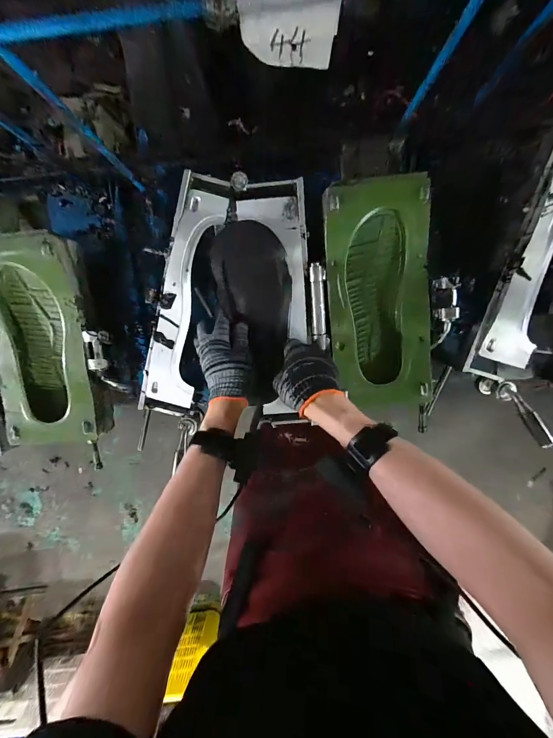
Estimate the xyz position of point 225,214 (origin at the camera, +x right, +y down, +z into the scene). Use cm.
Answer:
(-8.5, -25.7, 50.9)

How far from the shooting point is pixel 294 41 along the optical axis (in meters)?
0.33

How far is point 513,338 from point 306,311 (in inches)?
13.74

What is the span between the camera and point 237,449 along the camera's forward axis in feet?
1.48

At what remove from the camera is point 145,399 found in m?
0.57

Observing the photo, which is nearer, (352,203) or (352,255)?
(352,203)

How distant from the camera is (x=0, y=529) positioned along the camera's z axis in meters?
1.68

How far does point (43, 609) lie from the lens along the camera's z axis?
1.64 metres

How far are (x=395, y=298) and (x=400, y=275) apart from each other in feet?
0.13

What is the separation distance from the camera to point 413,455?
33.9cm

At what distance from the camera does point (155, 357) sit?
21.29 inches

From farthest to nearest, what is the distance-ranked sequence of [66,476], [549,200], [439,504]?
1. [66,476]
2. [549,200]
3. [439,504]

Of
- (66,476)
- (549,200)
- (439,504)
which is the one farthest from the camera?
(66,476)

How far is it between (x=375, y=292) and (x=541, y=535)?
6.165 feet

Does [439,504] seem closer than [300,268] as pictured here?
Yes

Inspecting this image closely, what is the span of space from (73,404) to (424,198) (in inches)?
27.93

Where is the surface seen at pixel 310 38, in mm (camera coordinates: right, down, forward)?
(37, -361, 334)

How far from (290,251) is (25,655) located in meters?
2.39

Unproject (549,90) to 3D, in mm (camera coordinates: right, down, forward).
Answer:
(401, -408, 448)

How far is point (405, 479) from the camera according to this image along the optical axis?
34.4 cm

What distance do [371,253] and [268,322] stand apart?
0.727ft

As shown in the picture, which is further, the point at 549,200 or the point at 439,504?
the point at 549,200

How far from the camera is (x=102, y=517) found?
62.59 inches
